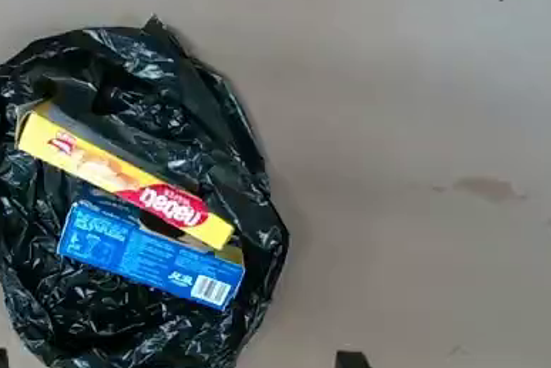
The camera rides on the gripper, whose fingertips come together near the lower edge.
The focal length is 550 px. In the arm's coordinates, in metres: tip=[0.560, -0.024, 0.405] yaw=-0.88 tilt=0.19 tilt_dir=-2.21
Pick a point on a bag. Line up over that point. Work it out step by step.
Bag: at (153, 351)
Where the gripper would land: (182, 118)
Gap right in the image ≈ -0.037 m
Gap up in the image ≈ -0.247 m
Image right, in the arm's axes = (cos(yaw), sin(yaw)) = (cos(-0.88), sin(-0.88)) = (0.637, -0.771)
Image up, in the arm's axes = (-sin(yaw), cos(yaw)) = (0.771, 0.637)
Move = gap right × image right + gap up × image up = -0.037 × (0.637, -0.771) + (-0.247) × (0.771, 0.637) = (-0.214, -0.129) m
Target = tip + move = (0.560, -0.024) + (-0.214, -0.129) = (0.346, -0.153) m
Length of the move = √((-0.214)² + (-0.129)²) = 0.250 m
Lined up already (within 0.02 m)? 0.250 ≥ 0.02, so no
